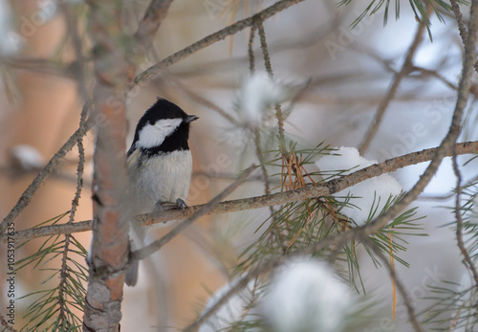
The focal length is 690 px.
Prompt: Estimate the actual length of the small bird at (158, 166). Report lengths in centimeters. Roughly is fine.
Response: 12

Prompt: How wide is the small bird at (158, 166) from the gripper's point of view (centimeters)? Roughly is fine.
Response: 4

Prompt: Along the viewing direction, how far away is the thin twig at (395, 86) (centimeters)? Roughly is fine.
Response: 45

